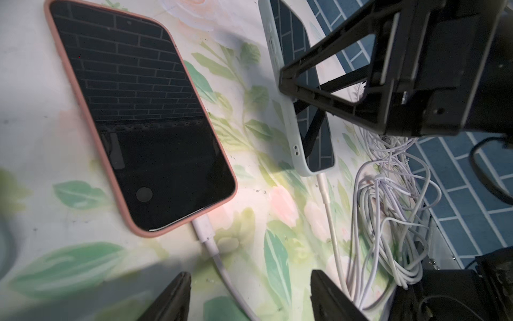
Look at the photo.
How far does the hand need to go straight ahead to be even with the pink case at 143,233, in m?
0.008 meters
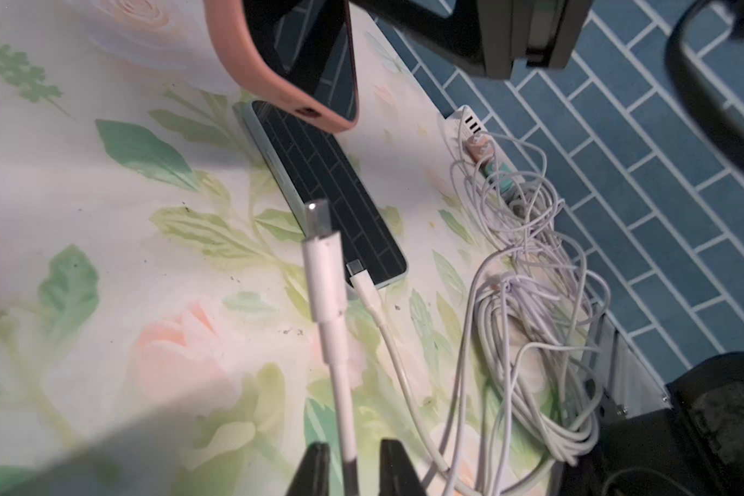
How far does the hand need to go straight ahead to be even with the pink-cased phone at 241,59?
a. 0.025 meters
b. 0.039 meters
b
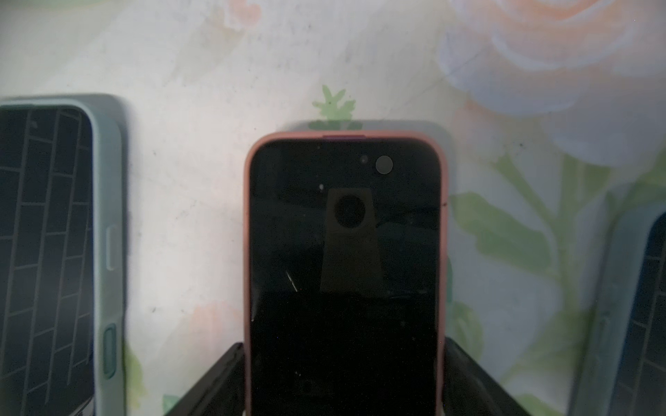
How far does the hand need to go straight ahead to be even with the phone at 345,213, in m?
0.015 meters
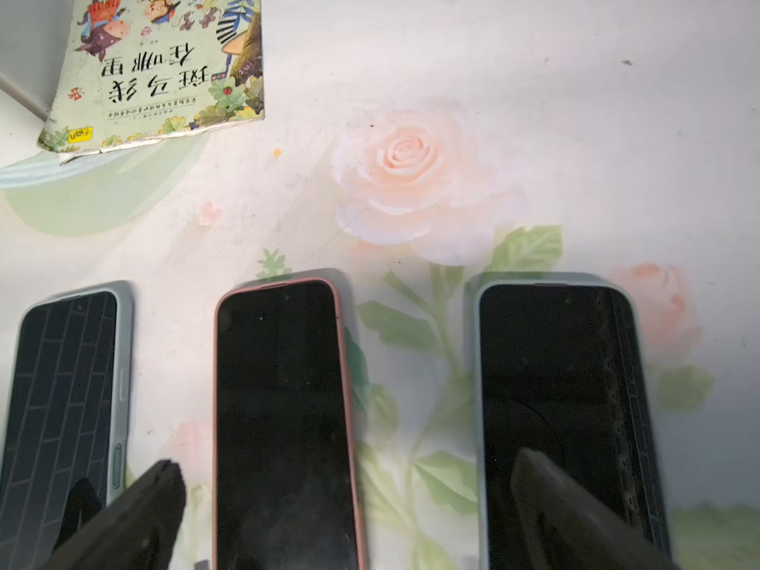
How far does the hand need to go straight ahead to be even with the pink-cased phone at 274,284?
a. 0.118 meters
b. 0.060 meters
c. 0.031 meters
a
